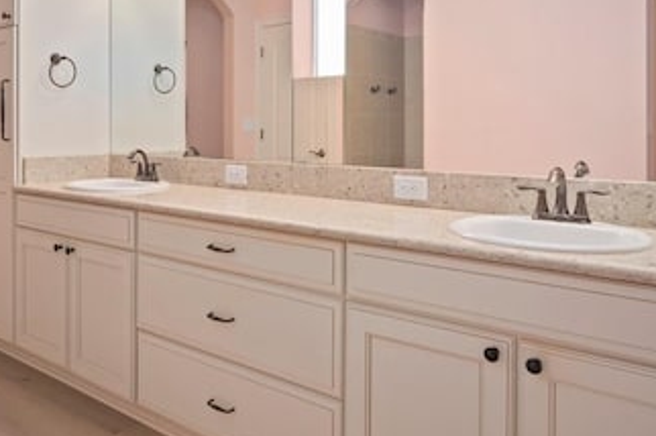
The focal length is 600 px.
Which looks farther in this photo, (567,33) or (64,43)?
(64,43)

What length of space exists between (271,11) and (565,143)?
1.27 meters

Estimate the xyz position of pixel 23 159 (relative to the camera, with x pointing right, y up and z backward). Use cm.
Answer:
(-141, 27, -264)

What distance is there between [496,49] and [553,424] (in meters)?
1.09

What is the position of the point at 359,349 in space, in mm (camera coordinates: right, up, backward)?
(72, -326, -1626)

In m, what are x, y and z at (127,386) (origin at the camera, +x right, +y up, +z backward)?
(-0.74, -0.60, -2.24)

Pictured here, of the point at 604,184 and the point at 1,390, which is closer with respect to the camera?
the point at 604,184

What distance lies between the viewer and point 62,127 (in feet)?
9.12

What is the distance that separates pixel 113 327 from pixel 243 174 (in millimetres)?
797

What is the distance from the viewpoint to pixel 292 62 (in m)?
2.38

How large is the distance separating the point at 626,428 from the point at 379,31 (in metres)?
1.41

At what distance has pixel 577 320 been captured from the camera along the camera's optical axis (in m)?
1.31

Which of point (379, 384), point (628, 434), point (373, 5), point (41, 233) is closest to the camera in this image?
point (628, 434)

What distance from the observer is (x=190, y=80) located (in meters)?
2.74

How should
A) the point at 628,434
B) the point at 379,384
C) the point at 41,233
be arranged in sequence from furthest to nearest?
the point at 41,233
the point at 379,384
the point at 628,434

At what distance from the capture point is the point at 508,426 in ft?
4.67

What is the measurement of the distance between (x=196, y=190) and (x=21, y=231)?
0.83 metres

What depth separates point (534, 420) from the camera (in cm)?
139

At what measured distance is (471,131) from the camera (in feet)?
6.47

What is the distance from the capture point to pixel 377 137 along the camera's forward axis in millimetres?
2168

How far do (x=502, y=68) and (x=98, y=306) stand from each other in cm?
168

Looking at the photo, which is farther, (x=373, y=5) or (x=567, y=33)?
(x=373, y=5)

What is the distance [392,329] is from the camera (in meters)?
1.56
